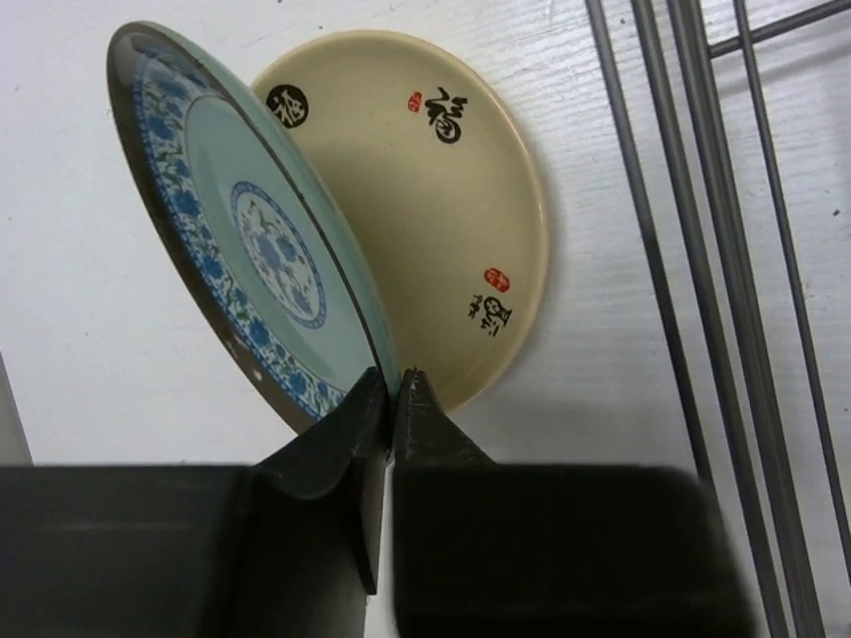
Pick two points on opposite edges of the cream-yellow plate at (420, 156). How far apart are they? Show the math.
Real size ~ 13.5 cm
Edge pixels: (343, 32), (516, 351)
Apparent size = sqrt((516 - 343)**2 + (351 - 32)**2) = 363 px
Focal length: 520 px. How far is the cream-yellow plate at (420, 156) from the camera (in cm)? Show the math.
Depth = focal length * real size / apparent size = 520 * 13.5 / 363 = 19.3 cm
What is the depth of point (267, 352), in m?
0.21
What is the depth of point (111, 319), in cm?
29.8
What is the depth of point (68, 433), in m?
0.34
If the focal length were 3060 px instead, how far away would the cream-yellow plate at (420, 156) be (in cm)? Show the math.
Depth = focal length * real size / apparent size = 3060 * 13.5 / 363 = 113.8 cm
